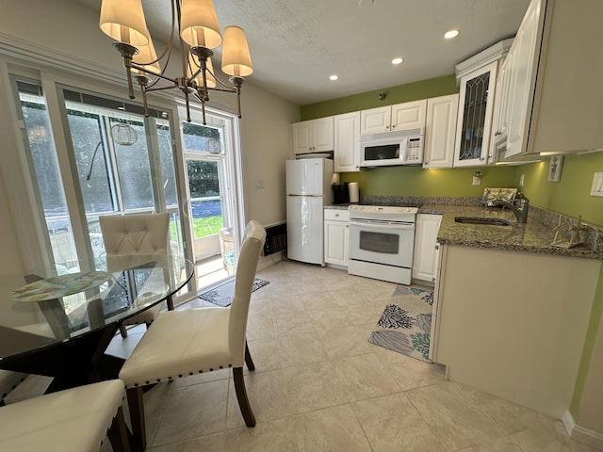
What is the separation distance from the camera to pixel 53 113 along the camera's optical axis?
5.37 feet

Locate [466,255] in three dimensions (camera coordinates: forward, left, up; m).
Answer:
(1.36, -0.94, -0.17)

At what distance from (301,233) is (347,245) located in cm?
70

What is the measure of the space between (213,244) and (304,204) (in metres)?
1.79

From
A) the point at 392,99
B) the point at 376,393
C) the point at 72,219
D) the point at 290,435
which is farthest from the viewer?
the point at 392,99

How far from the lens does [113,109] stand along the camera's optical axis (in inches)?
78.5

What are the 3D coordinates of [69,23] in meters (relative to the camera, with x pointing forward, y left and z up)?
(1.60, 1.55, 1.35)

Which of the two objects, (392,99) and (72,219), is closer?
(72,219)

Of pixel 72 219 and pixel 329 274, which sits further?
pixel 329 274

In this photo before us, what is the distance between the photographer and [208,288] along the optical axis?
2.87m

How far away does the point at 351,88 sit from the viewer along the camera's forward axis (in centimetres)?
321

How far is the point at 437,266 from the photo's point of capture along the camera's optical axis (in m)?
1.46

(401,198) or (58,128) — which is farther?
(401,198)

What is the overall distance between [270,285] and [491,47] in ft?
10.6

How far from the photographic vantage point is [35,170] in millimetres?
1592

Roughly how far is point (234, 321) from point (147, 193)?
1.74 metres

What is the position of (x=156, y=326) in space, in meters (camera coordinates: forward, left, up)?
(1.32, 0.80, -0.55)

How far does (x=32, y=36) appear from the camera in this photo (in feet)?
4.77

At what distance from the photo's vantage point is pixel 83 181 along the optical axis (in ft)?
6.02

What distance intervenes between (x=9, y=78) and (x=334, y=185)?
305 cm

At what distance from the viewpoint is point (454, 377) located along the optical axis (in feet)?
4.99

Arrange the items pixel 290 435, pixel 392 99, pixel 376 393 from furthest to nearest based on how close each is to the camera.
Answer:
pixel 392 99
pixel 376 393
pixel 290 435

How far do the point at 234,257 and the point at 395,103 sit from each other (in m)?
3.12
